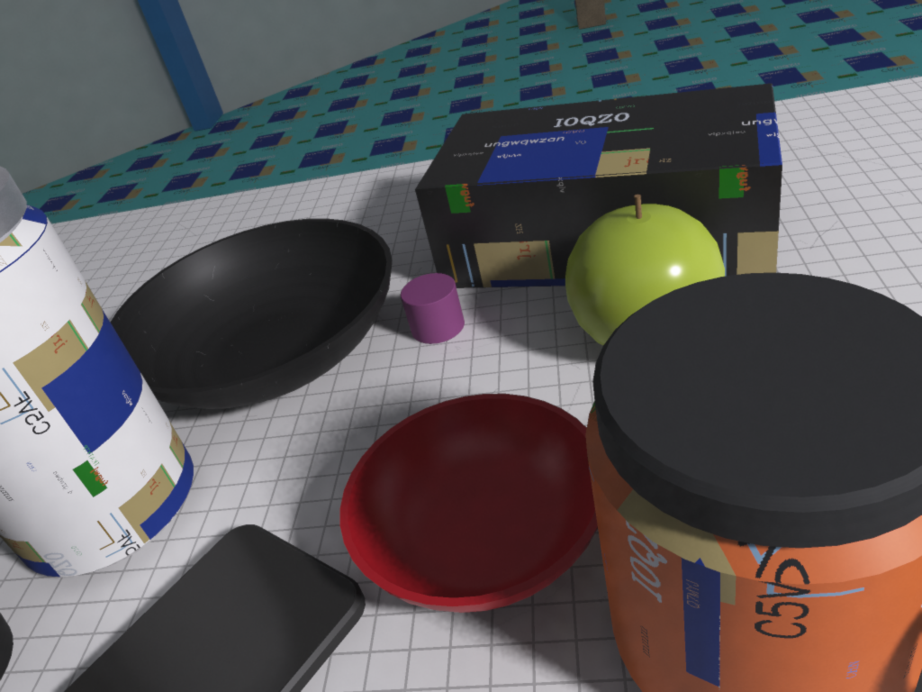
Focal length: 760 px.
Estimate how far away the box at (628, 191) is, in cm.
36.3
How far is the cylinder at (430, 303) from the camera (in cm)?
39.1
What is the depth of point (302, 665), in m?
0.248
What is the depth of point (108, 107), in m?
2.988
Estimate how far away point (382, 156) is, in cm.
251.0
